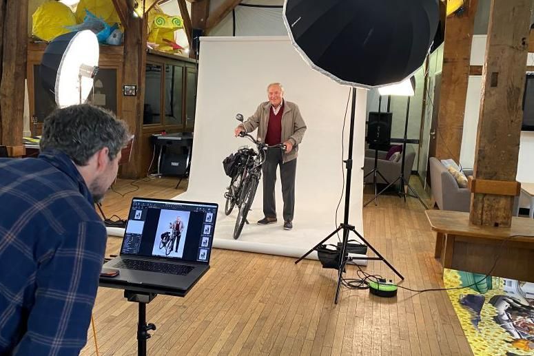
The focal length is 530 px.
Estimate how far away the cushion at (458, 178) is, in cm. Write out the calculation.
Opposite edges: (452, 166), (466, 187)
Physical size ≈ 27.6 cm
Size in the image = √((466 - 452)² + (187 - 166)²) = 25 px
Distance = focal length · physical size / size in the image = 530 · 27.6 / 25 = 585.1 cm
